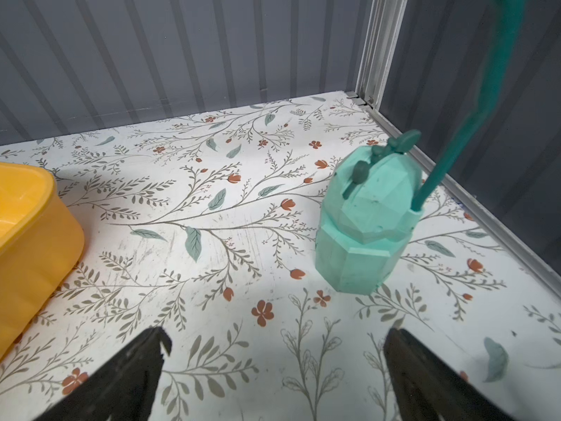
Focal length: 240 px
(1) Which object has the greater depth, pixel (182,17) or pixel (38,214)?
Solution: Pixel (182,17).
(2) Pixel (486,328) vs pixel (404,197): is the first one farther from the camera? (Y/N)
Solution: Y.
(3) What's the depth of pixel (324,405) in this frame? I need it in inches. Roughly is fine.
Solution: Around 6 inches.
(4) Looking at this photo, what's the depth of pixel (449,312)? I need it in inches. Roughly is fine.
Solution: Around 7 inches.
